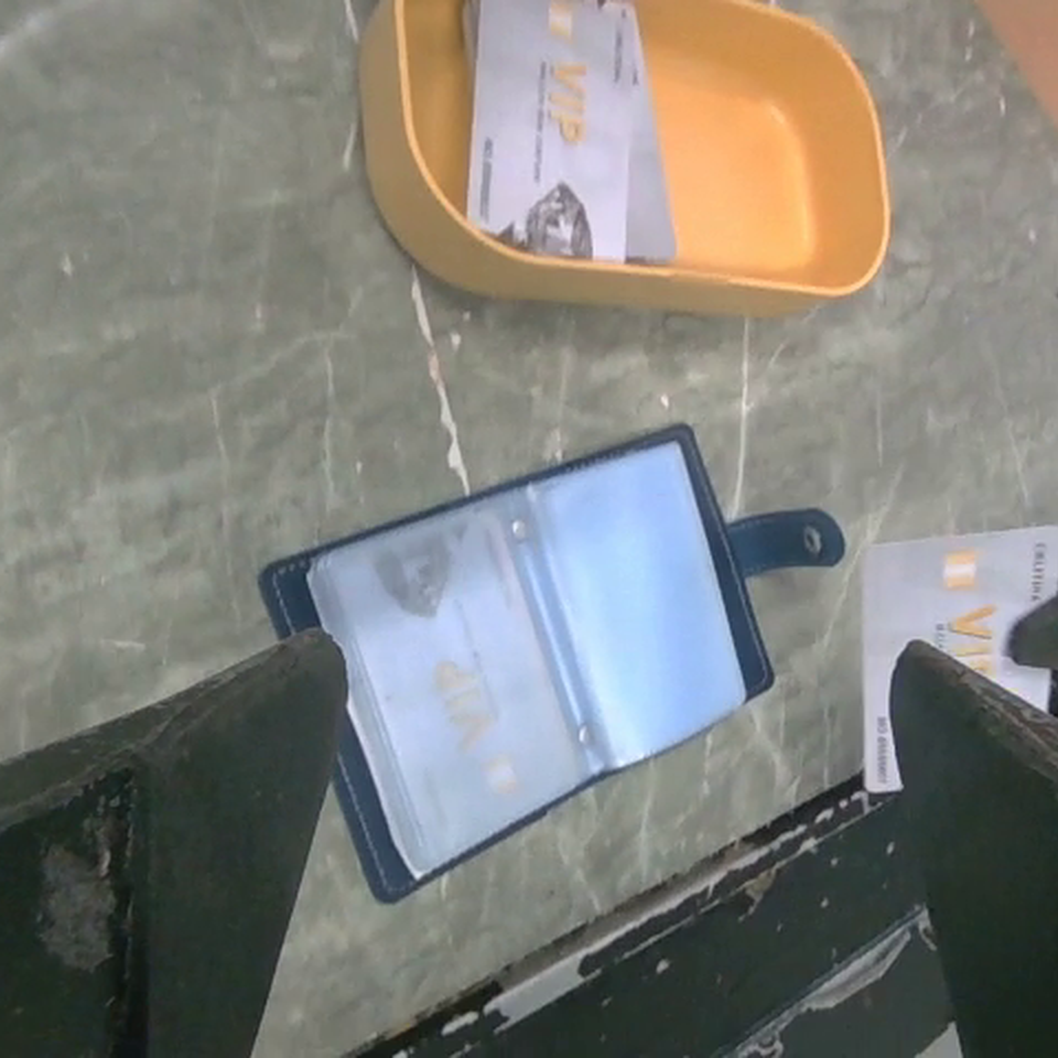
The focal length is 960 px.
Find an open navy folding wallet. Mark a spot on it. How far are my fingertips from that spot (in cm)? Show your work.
Where the fingertips would meet: pixel (615, 647), depth: about 14.9 cm
Open navy folding wallet: pixel (527, 640), depth: about 29.6 cm
Forward = object depth - fingertip depth = 29.6 - 14.9 = 14.7 cm
Right of the fingertips: about -3.3 cm
Down from the fingertips: about 1.5 cm
Total distance = sqrt(forward^2 + right^2 + down^2) = sqrt(14.7^2 + (-3.3)^2 + 1.5^2) = 15.1 cm
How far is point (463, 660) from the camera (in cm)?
28.3
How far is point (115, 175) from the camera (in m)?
0.248
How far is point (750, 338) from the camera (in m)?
0.372
